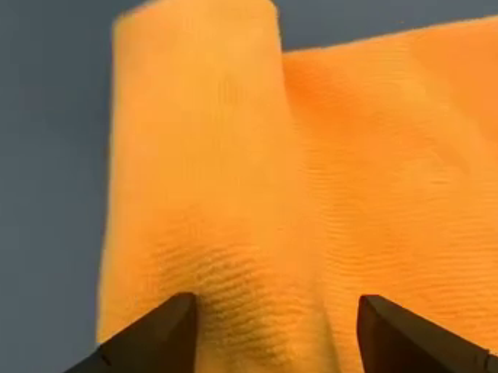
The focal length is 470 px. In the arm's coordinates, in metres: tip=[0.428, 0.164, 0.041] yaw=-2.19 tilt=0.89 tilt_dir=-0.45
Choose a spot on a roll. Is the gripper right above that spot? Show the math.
Roll: at (198, 189)
Spot straight below the gripper: (275, 315)
Offset right in the image ≈ -0.019 m
Offset up in the image ≈ 0.035 m
Image right, in the arm's axes = (cos(yaw), sin(yaw)) = (cos(-2.19), sin(-2.19)) = (-0.580, -0.814)
Image up, in the arm's axes = (-sin(yaw), cos(yaw)) = (0.814, -0.580)
Move = offset right · image right + offset up · image up = -0.019 · (-0.580, -0.814) + 0.035 · (0.814, -0.580) = (0.040, -0.005) m
New position = tip + move = (0.428, 0.164) + (0.040, -0.005) = (0.468, 0.159) m
Length of the move = √(0.040² + (-0.005)²) = 0.040 m
Lined up (within 0.02 m)? 0.040 ≥ 0.02, so no
